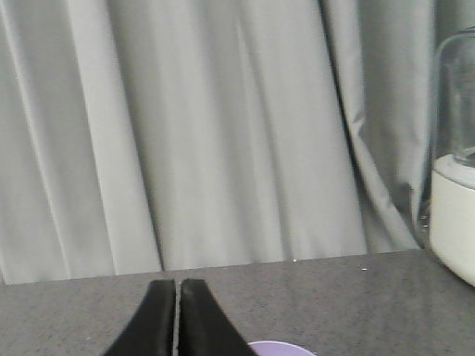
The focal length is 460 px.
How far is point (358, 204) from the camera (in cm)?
80.6
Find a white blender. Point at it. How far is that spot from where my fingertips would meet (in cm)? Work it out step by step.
Where the fingertips would meet: pixel (179, 314), depth: about 12.0 cm
White blender: pixel (444, 231), depth: about 70.3 cm
Forward = object depth - fingertip depth = 70.3 - 12.0 = 58.3 cm
Right of the fingertips: about 40.0 cm
Down from the fingertips: about 1.9 cm
Total distance = sqrt(forward^2 + right^2 + down^2) = sqrt(58.3^2 + 40.0^2 + 1.9^2) = 70.7 cm
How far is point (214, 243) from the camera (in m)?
0.871
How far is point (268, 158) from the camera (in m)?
0.815
